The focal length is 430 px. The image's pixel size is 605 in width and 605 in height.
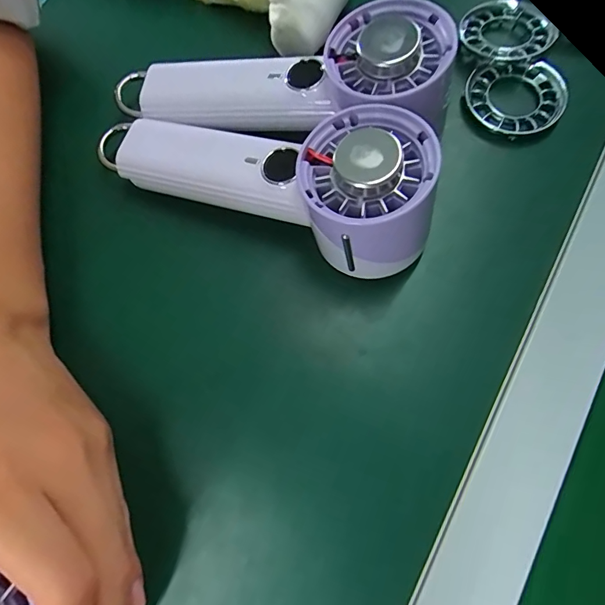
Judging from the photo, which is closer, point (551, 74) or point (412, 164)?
point (412, 164)

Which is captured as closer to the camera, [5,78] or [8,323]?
[8,323]

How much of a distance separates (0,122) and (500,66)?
0.988 ft

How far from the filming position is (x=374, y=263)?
0.214 m

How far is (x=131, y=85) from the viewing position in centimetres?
26.4

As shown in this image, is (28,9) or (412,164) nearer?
(412,164)

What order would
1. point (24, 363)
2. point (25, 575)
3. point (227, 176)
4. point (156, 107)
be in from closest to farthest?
point (25, 575)
point (24, 363)
point (227, 176)
point (156, 107)

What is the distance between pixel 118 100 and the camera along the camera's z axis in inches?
10.46

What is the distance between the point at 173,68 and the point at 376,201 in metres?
0.162

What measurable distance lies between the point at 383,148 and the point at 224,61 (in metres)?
0.133

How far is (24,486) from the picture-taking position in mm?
150

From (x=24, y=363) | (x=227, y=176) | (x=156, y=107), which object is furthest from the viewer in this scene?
(x=156, y=107)

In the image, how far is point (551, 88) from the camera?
0.269m

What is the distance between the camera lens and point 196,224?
0.266 meters

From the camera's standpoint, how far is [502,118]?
0.886ft

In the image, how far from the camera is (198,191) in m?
0.235

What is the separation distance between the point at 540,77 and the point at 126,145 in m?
0.264

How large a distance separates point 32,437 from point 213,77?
21.6 centimetres

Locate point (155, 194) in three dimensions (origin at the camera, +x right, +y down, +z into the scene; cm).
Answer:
(-8.9, -6.5, 25.6)

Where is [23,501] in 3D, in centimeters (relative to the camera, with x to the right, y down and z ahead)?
(-9.7, 6.9, 14.7)

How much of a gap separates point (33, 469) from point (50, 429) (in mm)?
17

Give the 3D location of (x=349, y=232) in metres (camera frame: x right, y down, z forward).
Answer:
(0.021, -0.031, 0.187)

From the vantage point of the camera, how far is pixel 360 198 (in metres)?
0.189
